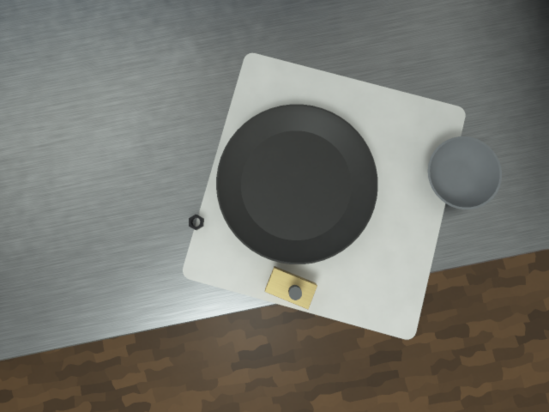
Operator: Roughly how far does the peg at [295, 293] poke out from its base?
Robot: Approx. 16 millimeters
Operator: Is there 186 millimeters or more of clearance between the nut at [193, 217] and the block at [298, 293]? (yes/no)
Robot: No
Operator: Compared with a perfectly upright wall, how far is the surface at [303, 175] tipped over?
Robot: Approx. 90°
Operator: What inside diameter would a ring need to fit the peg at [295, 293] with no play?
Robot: Approx. 17 millimeters
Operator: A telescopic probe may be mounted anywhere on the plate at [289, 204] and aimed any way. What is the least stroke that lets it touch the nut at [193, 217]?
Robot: Approx. 31 millimeters
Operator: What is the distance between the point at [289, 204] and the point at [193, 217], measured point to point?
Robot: Approx. 136 millimeters
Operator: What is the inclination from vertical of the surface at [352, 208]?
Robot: Approx. 61°
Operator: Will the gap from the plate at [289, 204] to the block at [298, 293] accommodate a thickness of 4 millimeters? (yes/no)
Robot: Yes
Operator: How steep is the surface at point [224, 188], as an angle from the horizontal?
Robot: Approx. 34°
